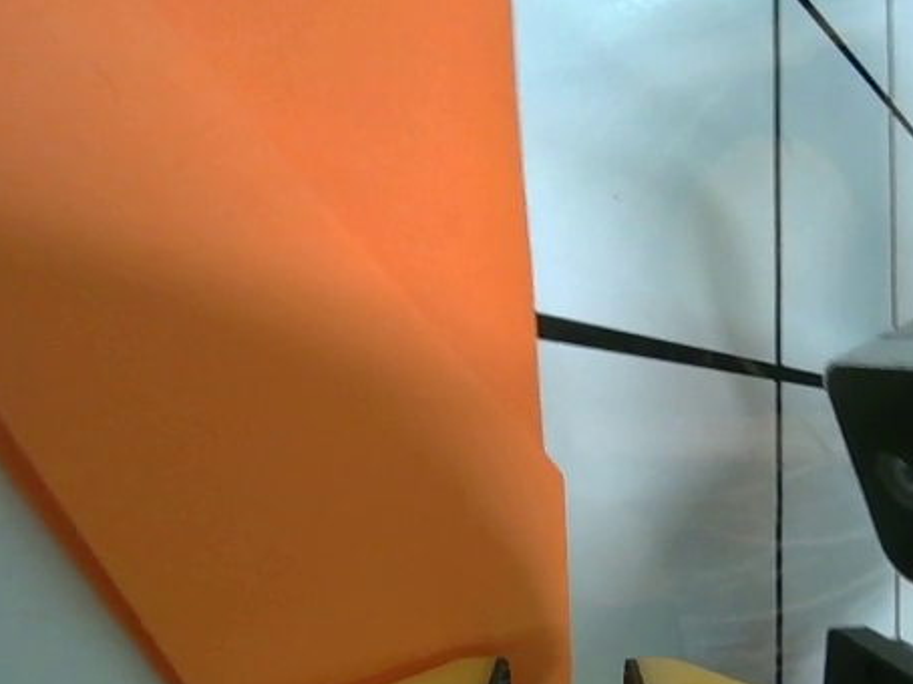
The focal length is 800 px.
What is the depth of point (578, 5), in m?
0.129
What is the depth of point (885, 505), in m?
0.134
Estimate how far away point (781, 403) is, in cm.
19.0
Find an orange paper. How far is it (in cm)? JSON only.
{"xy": [310, 493], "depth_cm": 8.2}
